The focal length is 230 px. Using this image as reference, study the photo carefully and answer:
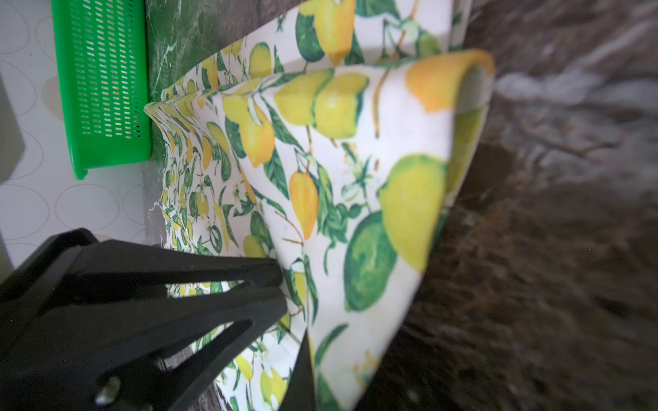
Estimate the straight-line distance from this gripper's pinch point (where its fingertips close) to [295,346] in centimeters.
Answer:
2.8

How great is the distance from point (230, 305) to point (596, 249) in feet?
0.35

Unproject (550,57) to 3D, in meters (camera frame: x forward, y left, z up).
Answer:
(0.049, -0.048, 0.030)

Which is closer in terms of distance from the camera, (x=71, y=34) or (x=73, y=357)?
(x=73, y=357)

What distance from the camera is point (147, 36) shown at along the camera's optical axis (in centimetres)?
38.5

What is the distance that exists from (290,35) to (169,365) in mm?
121

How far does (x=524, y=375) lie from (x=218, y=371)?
0.11 m

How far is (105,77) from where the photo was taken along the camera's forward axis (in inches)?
13.57

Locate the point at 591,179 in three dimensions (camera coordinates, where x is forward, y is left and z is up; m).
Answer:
(0.046, -0.053, 0.005)

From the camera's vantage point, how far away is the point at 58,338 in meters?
0.07

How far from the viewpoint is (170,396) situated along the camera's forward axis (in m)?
0.07

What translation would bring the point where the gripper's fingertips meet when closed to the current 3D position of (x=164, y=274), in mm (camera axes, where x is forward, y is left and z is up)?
(4, 70, 22)

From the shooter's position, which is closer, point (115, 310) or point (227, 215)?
point (115, 310)

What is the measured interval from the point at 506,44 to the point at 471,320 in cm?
6.6

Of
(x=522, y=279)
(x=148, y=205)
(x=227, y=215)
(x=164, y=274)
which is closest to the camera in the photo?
(x=522, y=279)

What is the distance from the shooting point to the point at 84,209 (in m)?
0.53

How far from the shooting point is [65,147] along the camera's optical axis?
49.8cm

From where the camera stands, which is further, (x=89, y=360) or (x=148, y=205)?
(x=148, y=205)

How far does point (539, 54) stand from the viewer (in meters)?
0.05

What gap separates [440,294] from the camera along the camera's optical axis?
0.226 ft

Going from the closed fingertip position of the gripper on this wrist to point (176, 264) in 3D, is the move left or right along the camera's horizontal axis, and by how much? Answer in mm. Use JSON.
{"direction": "left", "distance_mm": 66}

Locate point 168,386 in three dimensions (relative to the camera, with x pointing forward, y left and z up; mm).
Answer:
(69, 48, -51)

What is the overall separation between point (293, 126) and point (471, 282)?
6.8 centimetres

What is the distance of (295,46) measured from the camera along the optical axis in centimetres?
9.6

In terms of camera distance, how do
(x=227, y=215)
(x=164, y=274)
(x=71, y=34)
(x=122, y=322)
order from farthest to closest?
(x=71, y=34) → (x=227, y=215) → (x=164, y=274) → (x=122, y=322)

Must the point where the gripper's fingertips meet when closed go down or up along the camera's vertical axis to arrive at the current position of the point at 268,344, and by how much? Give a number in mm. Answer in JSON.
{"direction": "down", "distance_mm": 23}

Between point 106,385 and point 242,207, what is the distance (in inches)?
3.33
